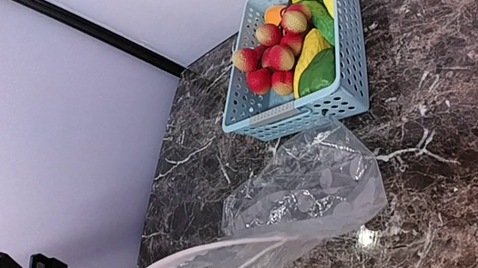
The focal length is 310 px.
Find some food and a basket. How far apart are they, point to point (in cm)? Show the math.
Food: at (281, 80), depth ≈ 44.3 cm
Basket: at (271, 116), depth ≈ 38.3 cm
Difference in the image plane ≈ 6.1 cm
Depth difference = 44.3 - 38.3 = 6.0 cm
Distance = √(difference in the image plane² + depth difference²) = √(6.1² + 6.0²) = 8.6 cm
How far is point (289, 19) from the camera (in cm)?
40.9
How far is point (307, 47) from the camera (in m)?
0.431
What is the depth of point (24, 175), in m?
0.632
